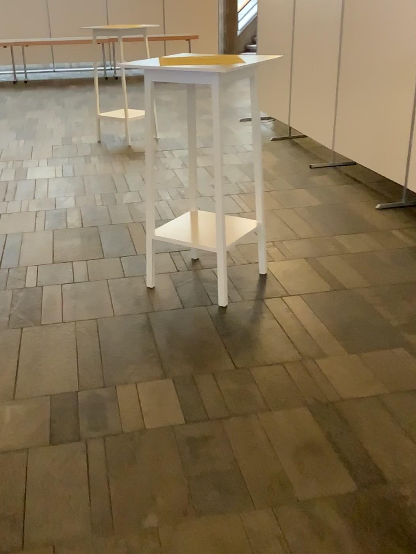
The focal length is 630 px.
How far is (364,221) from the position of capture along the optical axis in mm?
4313

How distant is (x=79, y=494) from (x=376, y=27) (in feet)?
13.1

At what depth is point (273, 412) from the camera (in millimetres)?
2412

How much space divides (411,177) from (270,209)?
101 cm

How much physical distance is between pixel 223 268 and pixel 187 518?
1.44m

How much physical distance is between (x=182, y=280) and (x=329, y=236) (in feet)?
3.73

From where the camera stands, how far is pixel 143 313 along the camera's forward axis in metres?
3.16

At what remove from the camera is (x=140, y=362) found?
274 cm

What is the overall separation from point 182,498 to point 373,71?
3.78m

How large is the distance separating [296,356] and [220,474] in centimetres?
79

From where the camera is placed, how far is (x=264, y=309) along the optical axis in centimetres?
316

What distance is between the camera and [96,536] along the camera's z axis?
1.87 metres

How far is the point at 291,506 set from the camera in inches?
77.8

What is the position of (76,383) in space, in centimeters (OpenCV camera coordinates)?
(-55, 44, 260)

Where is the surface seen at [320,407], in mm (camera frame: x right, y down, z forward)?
(430, 497, 2437)

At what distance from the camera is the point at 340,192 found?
16.2 ft

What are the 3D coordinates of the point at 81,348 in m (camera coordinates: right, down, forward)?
(-0.57, 0.32, 2.85)

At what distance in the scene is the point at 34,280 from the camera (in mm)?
3516
